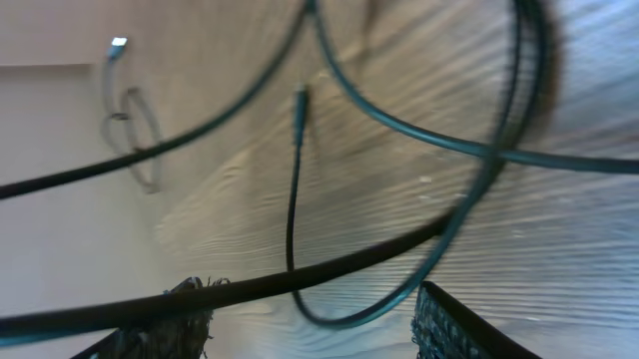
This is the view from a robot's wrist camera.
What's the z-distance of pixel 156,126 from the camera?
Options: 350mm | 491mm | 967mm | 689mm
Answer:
491mm
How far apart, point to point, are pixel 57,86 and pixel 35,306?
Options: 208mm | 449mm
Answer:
449mm
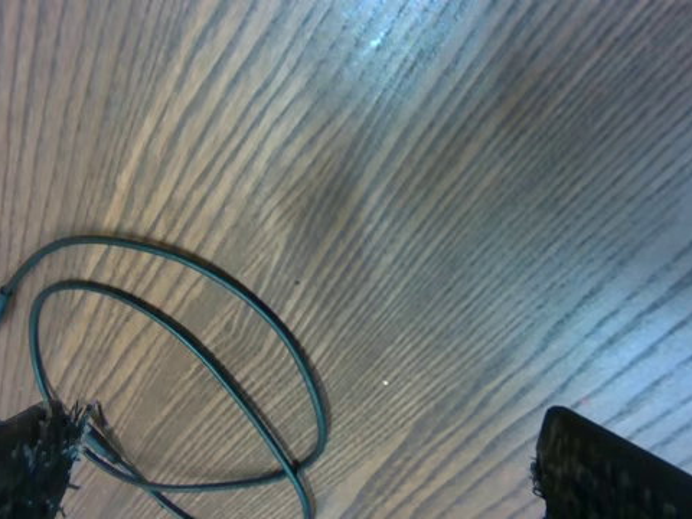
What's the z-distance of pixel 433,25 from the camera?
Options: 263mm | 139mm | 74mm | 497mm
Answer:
139mm
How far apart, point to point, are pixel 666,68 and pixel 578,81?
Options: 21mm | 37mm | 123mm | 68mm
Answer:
21mm
